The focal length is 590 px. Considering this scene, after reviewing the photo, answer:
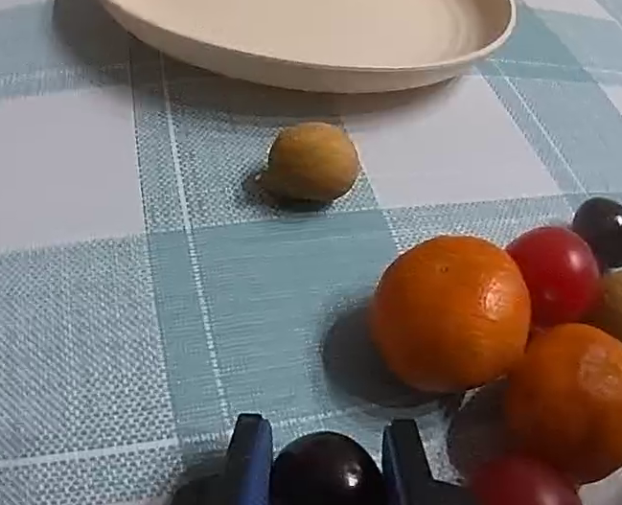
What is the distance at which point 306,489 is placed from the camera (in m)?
0.11

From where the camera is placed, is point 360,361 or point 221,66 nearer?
point 360,361

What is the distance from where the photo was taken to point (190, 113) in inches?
7.79

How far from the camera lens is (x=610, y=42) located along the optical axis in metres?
0.30

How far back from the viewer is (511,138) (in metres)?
0.22

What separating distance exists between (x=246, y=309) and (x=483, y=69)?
6.53 inches

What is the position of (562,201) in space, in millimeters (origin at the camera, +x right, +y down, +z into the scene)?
(93, -20, 205)

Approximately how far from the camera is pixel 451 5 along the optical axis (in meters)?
0.27

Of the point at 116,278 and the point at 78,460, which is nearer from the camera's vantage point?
the point at 78,460

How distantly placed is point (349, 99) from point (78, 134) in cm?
9.9

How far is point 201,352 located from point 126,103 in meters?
0.10

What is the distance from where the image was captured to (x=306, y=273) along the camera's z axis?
165mm

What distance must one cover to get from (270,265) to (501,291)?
0.07m

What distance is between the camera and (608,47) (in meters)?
0.30

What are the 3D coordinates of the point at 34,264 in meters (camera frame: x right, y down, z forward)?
(-0.077, 0.003, 0.151)

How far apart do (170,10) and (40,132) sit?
0.283 feet

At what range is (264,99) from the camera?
20.9 cm

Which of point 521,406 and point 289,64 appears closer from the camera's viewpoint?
point 521,406

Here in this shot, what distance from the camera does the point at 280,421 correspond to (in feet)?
0.45

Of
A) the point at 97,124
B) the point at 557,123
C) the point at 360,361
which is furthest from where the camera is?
the point at 557,123

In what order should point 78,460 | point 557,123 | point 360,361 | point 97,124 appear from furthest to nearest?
point 557,123 → point 97,124 → point 360,361 → point 78,460

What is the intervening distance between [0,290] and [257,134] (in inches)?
3.84

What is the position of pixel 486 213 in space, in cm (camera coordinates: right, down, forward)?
(5.9, -1.4, 19.3)
